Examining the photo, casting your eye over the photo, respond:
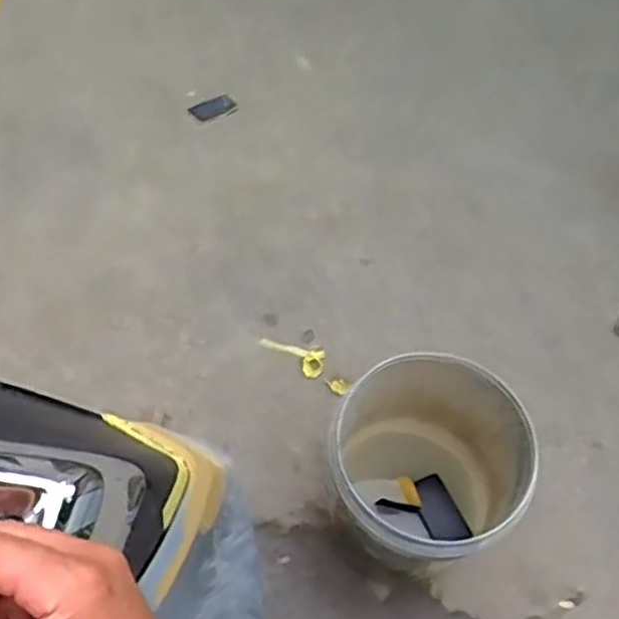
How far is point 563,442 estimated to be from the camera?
146.6cm

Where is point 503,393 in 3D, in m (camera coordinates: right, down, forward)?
(0.295, 0.127, 1.121)

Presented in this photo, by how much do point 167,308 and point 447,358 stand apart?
66.9 cm

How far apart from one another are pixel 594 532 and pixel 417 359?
0.57 metres

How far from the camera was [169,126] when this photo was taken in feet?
5.54

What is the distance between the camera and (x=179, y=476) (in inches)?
20.88

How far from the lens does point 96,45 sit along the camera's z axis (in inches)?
76.70

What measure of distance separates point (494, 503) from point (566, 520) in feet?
0.63

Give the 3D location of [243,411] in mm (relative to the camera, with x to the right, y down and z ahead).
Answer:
(-126, 194, 1397)

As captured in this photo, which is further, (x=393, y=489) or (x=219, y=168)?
(x=219, y=168)

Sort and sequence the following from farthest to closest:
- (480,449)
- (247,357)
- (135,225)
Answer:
(135,225), (247,357), (480,449)

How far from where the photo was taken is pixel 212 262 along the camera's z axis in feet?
5.04

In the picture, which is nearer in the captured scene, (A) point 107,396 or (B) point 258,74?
(A) point 107,396

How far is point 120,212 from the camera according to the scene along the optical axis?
169.1 centimetres

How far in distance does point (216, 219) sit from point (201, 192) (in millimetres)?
72

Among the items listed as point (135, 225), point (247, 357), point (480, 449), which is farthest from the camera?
point (135, 225)

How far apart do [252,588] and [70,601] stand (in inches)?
21.35

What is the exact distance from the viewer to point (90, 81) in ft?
6.36

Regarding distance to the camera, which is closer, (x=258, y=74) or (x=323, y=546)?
(x=323, y=546)

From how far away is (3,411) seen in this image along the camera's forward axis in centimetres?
43.0

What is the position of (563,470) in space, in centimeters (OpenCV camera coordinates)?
(49.9, 31.7, 145.2)

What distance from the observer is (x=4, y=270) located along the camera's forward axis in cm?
157.3

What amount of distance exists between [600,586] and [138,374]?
3.057ft
